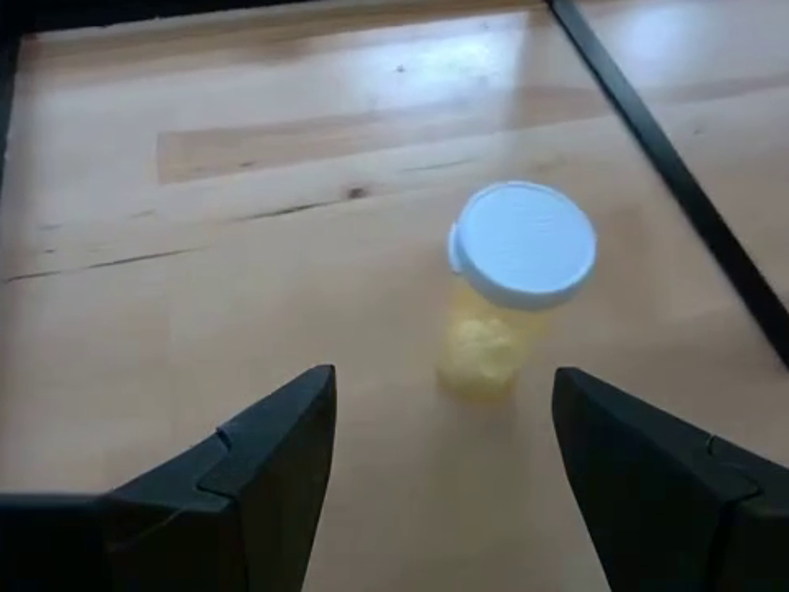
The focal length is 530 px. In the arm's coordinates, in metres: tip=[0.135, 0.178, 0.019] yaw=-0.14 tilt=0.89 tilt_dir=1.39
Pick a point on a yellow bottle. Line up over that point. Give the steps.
Yellow bottle: pixel (521, 244)
Going straight down, the gripper lands at: (437, 450)
Offset right in the picture ~ 0.011 m
Offset up in the picture ~ 0.022 m
Picture right, in the arm's axes = (cos(yaw), sin(yaw)) = (cos(-0.14), sin(-0.14)) = (0.990, -0.140)
Picture up, in the arm's axes = (-sin(yaw), cos(yaw)) = (0.140, 0.990)
Move = offset right * picture right + offset up * picture up = 0.011 * (0.990, -0.140) + 0.022 * (0.140, 0.990) = (0.014, 0.020) m
New position = tip + move = (0.135, 0.178) + (0.014, 0.020) = (0.149, 0.198) m
Length of the move = sqrt(0.014**2 + 0.020**2) = 0.024 m
Already lined up (within 0.02 m)? 0.024 >= 0.02, so no
